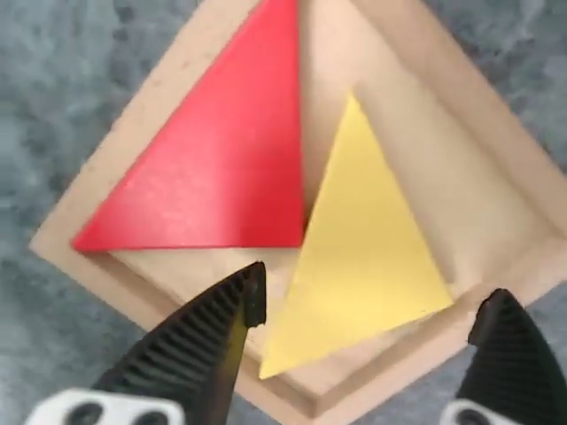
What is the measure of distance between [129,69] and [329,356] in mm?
121

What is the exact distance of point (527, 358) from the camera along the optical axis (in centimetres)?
8.8

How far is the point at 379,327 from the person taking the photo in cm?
14.2

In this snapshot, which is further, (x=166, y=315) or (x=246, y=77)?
(x=166, y=315)

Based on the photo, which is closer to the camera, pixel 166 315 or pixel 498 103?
pixel 498 103

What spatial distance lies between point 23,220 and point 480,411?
0.149 metres

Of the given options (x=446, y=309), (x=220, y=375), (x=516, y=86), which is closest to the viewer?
(x=220, y=375)

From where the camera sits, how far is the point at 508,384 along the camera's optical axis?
0.082 m

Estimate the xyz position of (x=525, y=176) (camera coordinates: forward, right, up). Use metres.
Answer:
(0.115, 0.070, 0.009)

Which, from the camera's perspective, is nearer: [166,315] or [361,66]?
[361,66]

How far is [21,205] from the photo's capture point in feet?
0.461

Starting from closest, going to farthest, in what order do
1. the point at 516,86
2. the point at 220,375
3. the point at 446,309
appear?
the point at 220,375
the point at 516,86
the point at 446,309

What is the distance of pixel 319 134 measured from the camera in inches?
4.67

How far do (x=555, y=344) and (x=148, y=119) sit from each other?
159mm

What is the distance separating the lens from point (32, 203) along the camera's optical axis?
0.459 feet

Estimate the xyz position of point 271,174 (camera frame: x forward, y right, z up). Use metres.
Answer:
(0.119, -0.002, 0.010)

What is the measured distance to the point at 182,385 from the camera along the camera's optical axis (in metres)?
0.081

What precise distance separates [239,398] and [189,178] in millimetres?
101

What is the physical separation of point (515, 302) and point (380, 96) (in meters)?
0.065

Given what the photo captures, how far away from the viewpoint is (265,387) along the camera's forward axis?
6.24 inches

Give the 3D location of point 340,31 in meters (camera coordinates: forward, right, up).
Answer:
(0.107, 0.016, 0.047)

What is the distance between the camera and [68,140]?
12.9 cm

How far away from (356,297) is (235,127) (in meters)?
0.071
